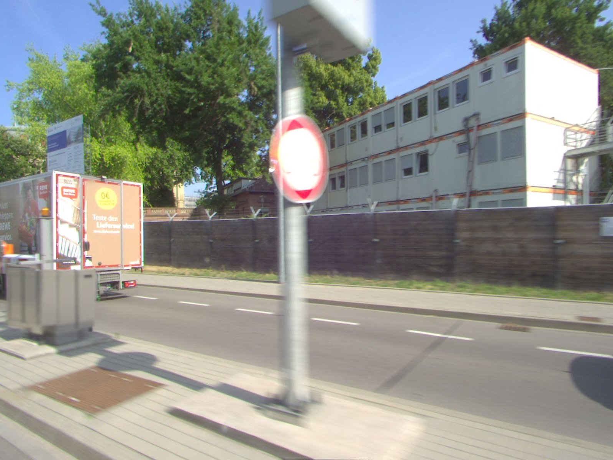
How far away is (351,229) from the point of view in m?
12.3

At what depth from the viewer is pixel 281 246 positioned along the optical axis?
38.3ft

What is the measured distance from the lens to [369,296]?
9238 mm

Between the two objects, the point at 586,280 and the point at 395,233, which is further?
the point at 395,233

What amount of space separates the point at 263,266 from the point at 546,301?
941 centimetres

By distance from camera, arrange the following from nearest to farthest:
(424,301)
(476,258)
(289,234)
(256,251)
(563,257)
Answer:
(424,301) → (563,257) → (476,258) → (289,234) → (256,251)

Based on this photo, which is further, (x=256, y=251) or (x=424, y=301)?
(x=256, y=251)

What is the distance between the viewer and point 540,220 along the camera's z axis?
9240 mm

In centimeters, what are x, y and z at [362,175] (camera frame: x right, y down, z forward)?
(355, -331, 2382)

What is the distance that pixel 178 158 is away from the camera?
2306 inches

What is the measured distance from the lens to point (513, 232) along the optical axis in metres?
9.61

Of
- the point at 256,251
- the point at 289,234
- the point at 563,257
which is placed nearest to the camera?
the point at 563,257

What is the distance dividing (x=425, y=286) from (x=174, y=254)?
38.7ft

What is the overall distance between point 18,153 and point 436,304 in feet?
231

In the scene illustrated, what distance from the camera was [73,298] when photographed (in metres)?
4.89

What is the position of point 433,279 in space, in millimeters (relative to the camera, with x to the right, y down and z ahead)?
(3687, 1392, 10775)

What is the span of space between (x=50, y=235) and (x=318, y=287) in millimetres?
6984

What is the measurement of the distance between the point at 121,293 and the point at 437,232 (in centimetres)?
935

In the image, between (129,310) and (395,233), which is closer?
(129,310)

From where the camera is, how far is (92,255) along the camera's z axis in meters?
9.00

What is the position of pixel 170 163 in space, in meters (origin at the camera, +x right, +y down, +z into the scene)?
(-24.73, -11.70, 70.06)

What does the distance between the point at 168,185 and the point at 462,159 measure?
50.6m

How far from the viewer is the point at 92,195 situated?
29.7ft
